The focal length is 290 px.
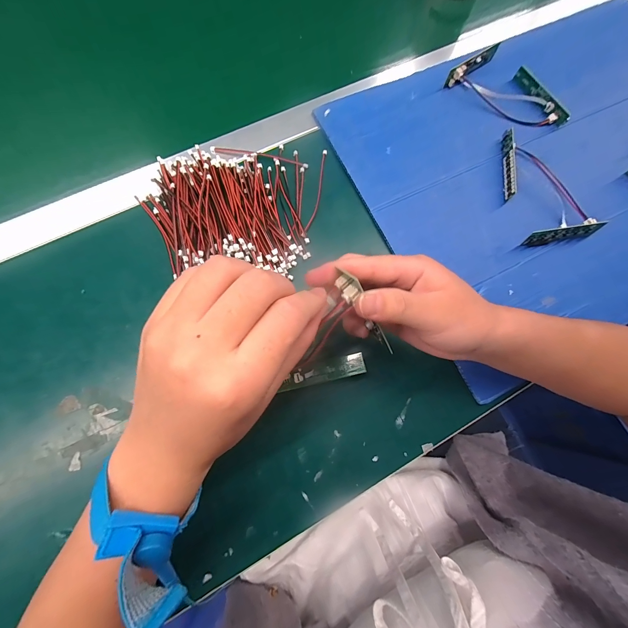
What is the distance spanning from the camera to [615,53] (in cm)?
35.5

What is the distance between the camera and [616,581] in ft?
0.545

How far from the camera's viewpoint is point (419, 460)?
42.0cm

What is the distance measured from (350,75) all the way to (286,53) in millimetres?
129

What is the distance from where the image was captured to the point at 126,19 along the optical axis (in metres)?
0.494

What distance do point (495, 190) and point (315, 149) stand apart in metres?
0.205

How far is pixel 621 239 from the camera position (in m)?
0.317

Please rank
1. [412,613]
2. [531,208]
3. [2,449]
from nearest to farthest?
[412,613], [2,449], [531,208]

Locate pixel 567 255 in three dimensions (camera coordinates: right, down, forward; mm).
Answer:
(267, -62, 307)

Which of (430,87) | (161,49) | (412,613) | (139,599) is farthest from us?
(161,49)

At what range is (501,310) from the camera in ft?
0.672

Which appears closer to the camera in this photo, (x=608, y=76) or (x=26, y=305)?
(x=26, y=305)

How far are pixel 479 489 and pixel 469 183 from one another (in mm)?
337

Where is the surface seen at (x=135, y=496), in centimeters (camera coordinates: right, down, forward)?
(-8.7, 8.9, 14.3)

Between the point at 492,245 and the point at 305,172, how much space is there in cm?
21.4

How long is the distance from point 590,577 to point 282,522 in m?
0.206

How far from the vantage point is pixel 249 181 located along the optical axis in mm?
299

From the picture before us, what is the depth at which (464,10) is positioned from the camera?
0.414 metres

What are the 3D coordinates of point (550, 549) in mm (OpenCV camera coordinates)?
(162, 161, 199)

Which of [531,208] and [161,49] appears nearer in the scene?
[531,208]

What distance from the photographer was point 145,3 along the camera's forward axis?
1.608ft

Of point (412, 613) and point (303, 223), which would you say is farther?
point (303, 223)

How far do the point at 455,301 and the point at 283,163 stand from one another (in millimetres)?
240
